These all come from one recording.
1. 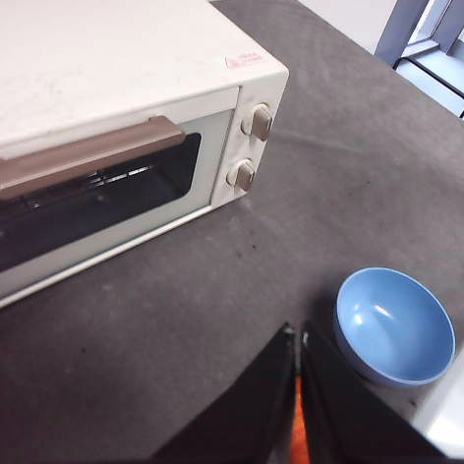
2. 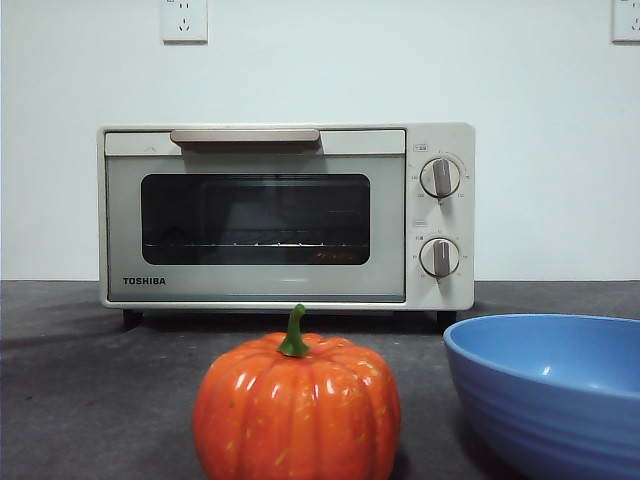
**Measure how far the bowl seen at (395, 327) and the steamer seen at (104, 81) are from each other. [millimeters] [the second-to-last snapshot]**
391mm

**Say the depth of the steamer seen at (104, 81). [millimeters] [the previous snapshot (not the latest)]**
335mm

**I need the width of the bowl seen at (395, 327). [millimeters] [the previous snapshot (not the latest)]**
135mm

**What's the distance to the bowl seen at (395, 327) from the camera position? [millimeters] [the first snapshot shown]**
523mm

